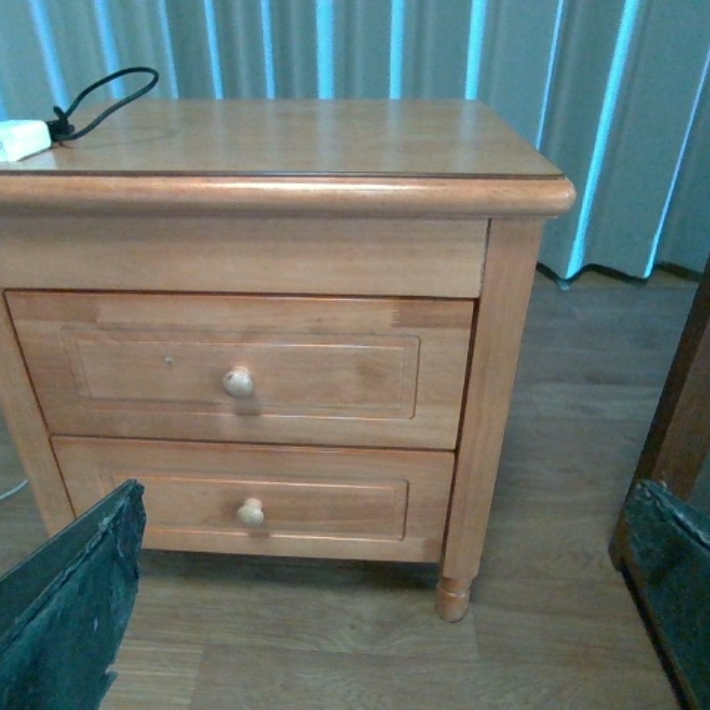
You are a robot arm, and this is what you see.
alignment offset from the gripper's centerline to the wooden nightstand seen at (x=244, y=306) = Left 0.073 meters; down 0.124 meters.
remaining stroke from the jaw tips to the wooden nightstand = 0.345 meters.
